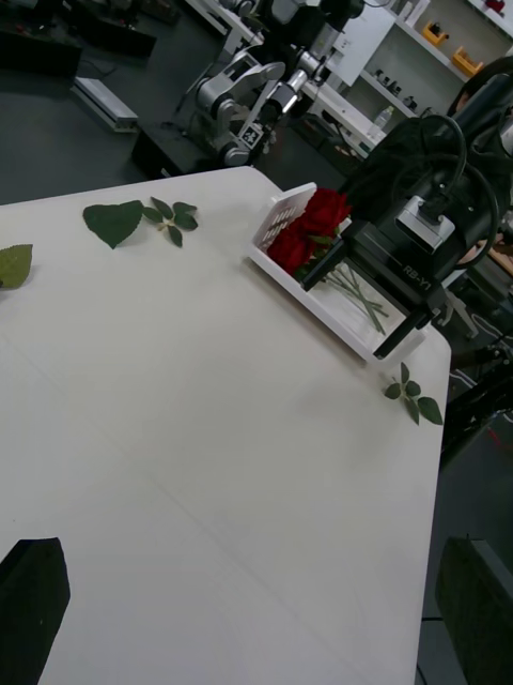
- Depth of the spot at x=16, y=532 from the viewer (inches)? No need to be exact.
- Roughly 13 in from the viewpoint.
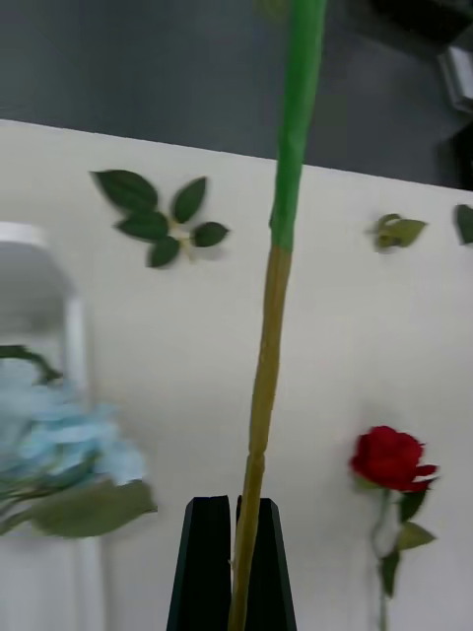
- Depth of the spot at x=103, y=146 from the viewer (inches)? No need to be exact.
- Roughly 17 in from the viewpoint.
